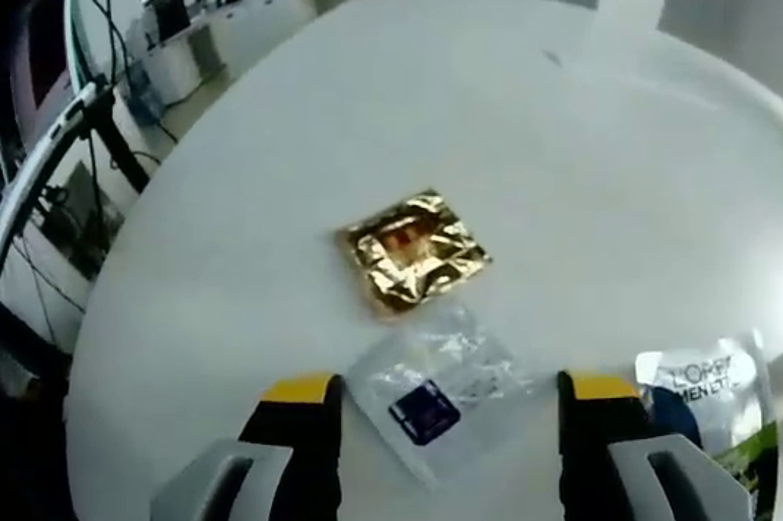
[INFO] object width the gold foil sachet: 0.061 m
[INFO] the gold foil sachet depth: 0.158 m
